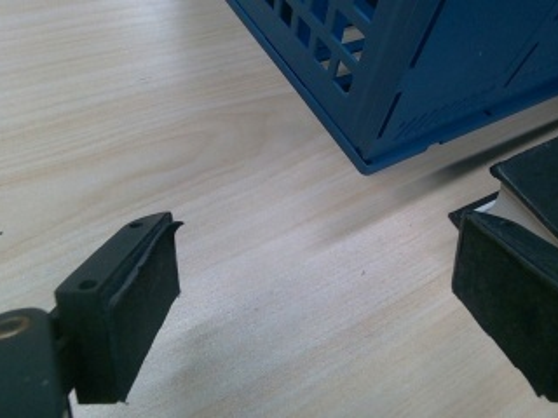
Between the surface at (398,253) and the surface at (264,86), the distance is 0.112 meters.
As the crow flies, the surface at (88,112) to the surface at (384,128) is 0.138 meters.
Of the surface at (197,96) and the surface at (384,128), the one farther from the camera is the surface at (197,96).
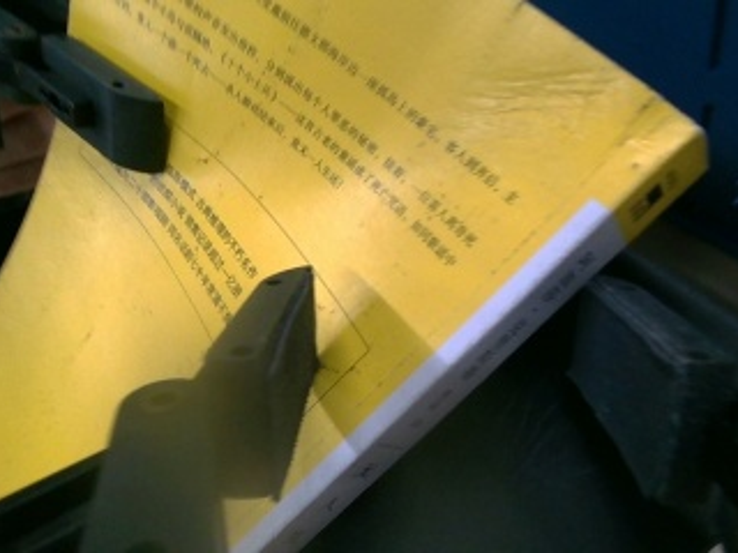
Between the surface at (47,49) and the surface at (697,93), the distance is 0.176 meters.
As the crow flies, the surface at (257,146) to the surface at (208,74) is 0.027 meters.
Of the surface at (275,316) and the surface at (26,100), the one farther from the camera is the surface at (26,100).
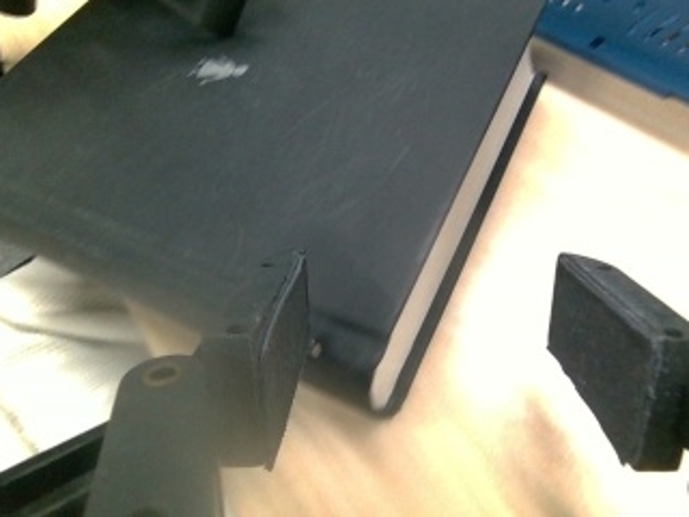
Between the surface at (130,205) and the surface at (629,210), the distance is 0.154 meters.
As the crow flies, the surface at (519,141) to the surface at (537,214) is 0.034 meters.
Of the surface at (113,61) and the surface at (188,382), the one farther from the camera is the surface at (113,61).
